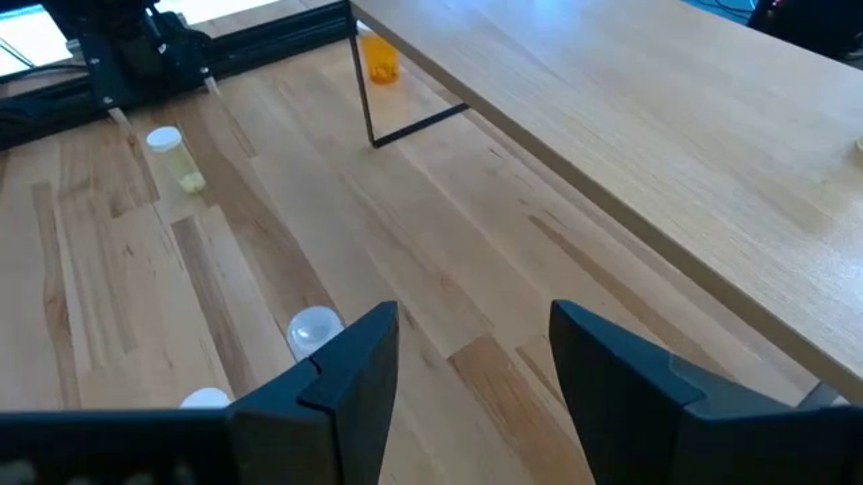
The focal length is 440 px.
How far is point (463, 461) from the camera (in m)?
0.263
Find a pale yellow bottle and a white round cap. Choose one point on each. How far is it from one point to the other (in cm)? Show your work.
Pale yellow bottle: pixel (166, 146), depth ≈ 37.0 cm
White round cap: pixel (316, 324), depth ≈ 25.6 cm
Offset across the image ≈ 20.7 cm
Depth offset = 37.0 - 25.6 = 11.4 cm
Straight-line distance = √(offset across the image² + depth offset²) = √(20.7² + 11.4²) = 23.6 cm
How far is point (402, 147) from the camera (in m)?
0.448
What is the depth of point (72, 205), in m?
0.406
